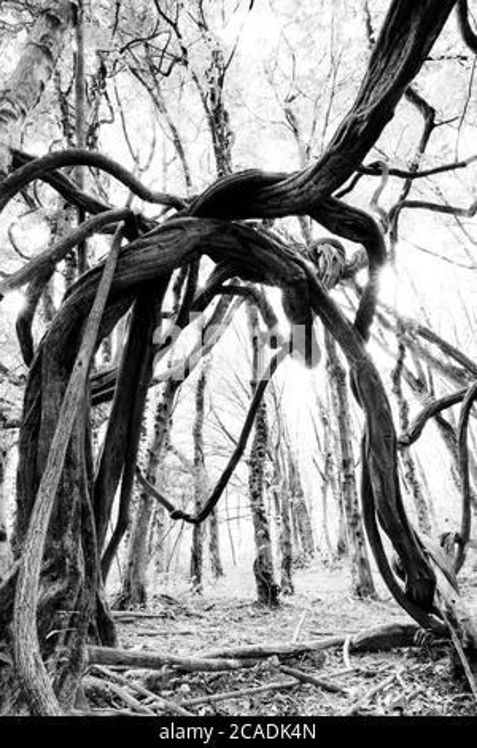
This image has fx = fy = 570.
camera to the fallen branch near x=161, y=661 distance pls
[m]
5.07 meters

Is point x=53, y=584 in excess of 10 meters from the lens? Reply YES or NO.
NO

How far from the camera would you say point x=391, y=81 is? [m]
4.18 meters

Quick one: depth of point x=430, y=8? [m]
4.00 meters

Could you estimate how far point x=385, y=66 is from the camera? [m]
4.23 meters

